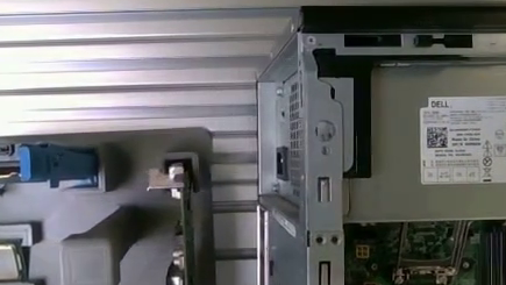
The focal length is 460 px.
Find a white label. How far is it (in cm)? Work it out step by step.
Position in the image: (479, 140)
Opposite edges: (497, 97), (497, 182)
Span in the image = 182 − 97 = 85 px
Physical span ≈ 4.2 cm
Distance = focal length × physical span / span in the image = 460 × 4.2 / 85 = 22.7 cm
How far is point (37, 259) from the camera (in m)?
0.37
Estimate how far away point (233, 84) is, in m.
0.38
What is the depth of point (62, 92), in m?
0.38
